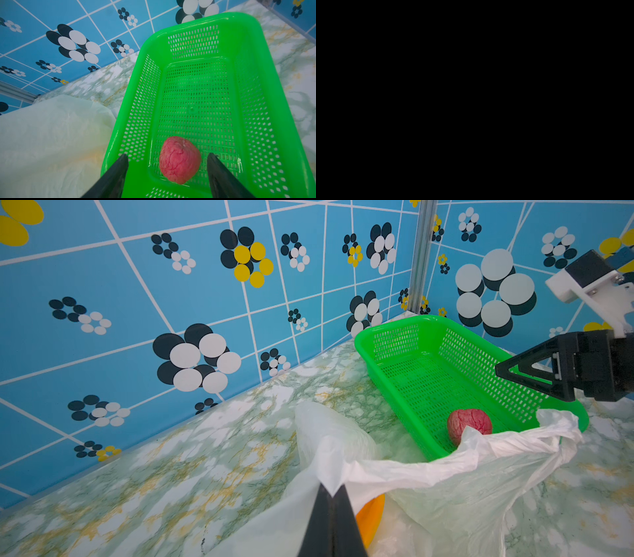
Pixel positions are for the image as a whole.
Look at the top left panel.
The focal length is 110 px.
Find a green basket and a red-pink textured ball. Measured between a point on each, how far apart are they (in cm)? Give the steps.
Green basket: pixel (273, 86), depth: about 15.1 cm
Red-pink textured ball: pixel (179, 159), depth: about 17.3 cm
Difference in the image plane: about 16.5 cm
Depth difference = 17.3 - 15.1 = 2.2 cm
Distance = sqrt(difference in the image plane^2 + depth difference^2) = sqrt(16.5^2 + 2.2^2) = 16.6 cm
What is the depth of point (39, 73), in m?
0.53
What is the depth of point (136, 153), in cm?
22.9
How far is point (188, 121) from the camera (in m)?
0.27
